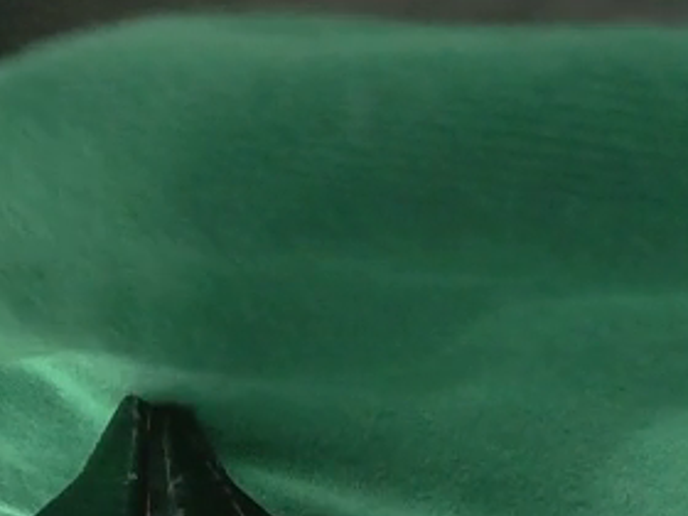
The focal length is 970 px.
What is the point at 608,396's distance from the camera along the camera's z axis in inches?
4.42

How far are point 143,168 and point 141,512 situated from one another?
0.125 ft

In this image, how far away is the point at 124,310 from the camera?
0.385 feet

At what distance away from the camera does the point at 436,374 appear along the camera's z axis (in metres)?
0.12

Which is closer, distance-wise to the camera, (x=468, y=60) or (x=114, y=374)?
(x=468, y=60)

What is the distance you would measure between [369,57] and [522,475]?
0.06m

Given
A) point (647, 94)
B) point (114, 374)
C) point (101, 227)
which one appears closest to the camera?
point (647, 94)

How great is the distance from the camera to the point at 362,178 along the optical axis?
99 millimetres

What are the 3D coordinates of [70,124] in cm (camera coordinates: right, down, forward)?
(-3.0, -1.5, 10.5)

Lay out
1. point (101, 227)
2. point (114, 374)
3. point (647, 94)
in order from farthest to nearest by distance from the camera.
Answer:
point (114, 374) > point (101, 227) > point (647, 94)

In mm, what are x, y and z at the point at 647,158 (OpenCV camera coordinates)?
(26, -9, 92)

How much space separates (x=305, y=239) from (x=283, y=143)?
0.039 feet

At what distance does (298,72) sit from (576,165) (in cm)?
2.8

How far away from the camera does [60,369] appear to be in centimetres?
13.8

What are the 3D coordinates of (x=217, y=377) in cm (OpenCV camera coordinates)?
(-1.7, 1.6, 12.4)

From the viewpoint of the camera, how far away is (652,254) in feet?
0.32

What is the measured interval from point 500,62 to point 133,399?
0.235 feet

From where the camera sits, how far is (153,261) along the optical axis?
0.11 meters

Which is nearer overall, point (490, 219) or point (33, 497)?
point (490, 219)

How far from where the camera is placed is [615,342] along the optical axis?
10.8cm

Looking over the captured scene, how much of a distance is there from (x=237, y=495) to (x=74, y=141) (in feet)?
0.14

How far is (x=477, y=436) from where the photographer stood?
4.77 inches

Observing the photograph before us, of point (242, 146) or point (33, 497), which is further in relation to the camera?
point (33, 497)
